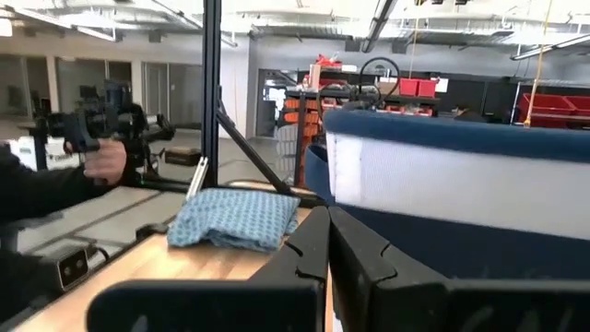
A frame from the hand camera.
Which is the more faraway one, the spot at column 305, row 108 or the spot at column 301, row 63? the spot at column 301, row 63
